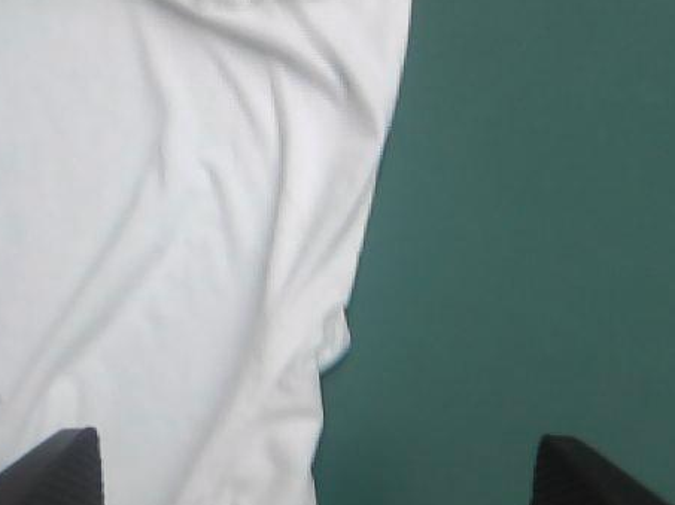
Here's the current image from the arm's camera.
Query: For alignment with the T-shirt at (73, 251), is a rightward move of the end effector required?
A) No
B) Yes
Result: A
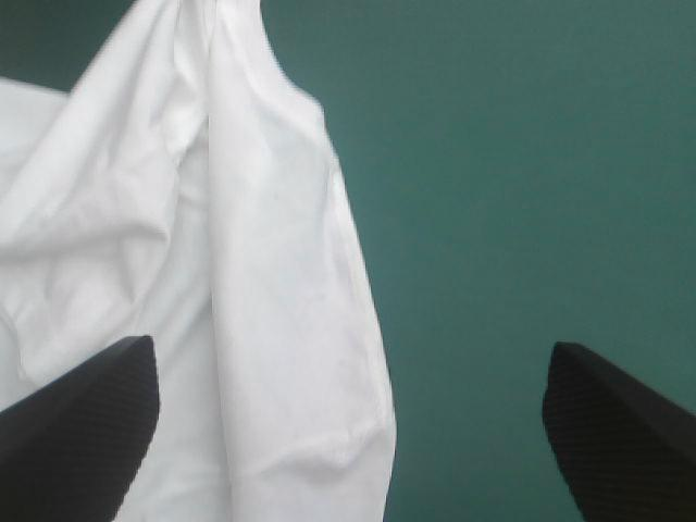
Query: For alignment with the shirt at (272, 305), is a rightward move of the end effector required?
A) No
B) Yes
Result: A
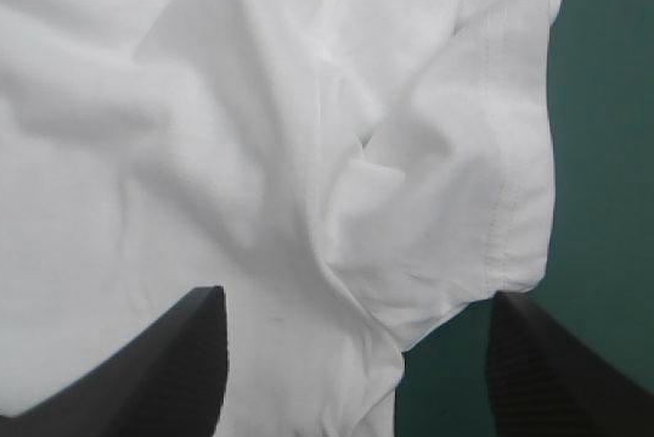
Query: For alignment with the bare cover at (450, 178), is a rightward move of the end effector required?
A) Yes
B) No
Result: A
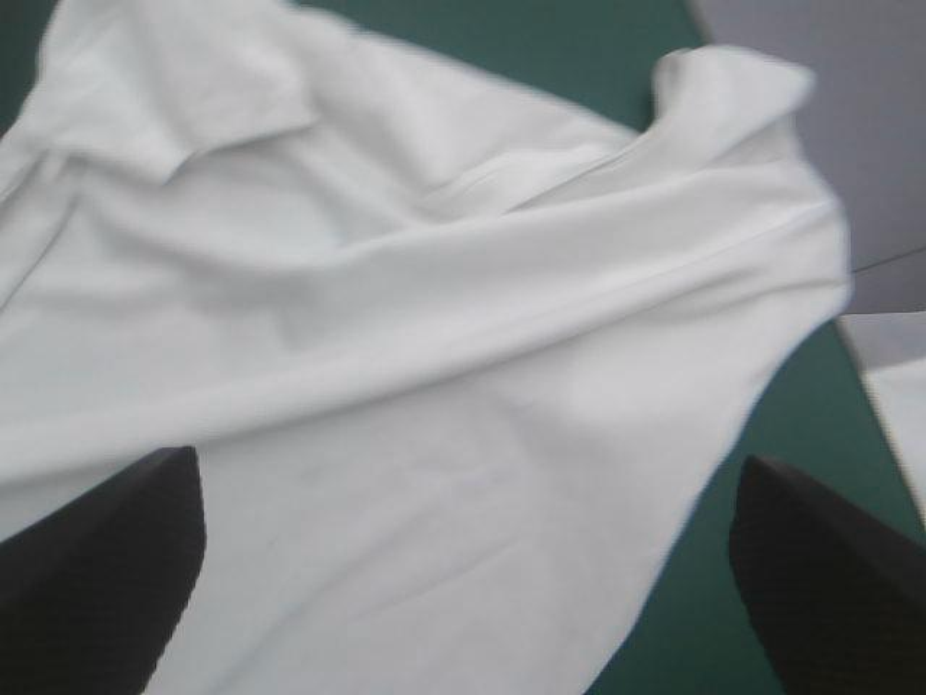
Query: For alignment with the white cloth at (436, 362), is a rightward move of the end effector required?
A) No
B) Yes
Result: A
